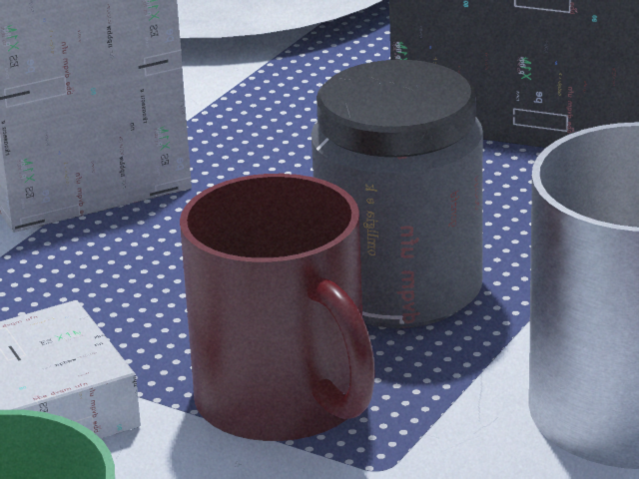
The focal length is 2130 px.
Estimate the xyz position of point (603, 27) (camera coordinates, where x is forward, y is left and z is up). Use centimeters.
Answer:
(106.4, -14.2, 10.6)

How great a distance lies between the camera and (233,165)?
1.107 metres

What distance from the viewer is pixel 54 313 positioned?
934mm

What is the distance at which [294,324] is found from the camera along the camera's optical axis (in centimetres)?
86.5

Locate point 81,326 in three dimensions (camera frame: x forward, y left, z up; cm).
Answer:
(92.4, 10.3, -3.8)

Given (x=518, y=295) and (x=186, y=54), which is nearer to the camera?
(x=518, y=295)

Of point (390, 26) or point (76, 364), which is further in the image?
point (390, 26)

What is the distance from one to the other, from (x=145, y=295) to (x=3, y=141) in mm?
107

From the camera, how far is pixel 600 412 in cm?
85.9

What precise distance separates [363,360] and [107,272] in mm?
214

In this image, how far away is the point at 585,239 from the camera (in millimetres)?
823

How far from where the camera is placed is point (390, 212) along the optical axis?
36.54 inches

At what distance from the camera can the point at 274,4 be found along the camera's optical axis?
50.08 inches

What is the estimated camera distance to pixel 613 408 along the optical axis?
855 mm

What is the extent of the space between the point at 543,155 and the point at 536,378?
0.307 feet

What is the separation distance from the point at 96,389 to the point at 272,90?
0.336 m

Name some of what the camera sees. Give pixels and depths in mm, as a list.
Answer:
- jar [407, 184]: 921 mm

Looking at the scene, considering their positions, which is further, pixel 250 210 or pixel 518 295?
pixel 518 295
